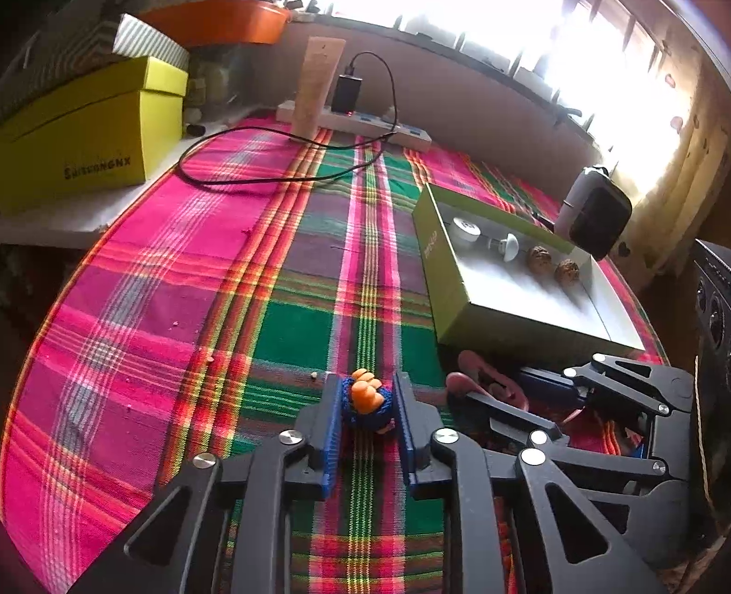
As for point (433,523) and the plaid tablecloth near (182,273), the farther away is the plaid tablecloth near (182,273).
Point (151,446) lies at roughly 8.3 cm from the camera.
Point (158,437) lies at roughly 8.7 cm from the camera.
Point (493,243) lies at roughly 26.2 cm from the camera.
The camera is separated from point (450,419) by 13.2 cm.
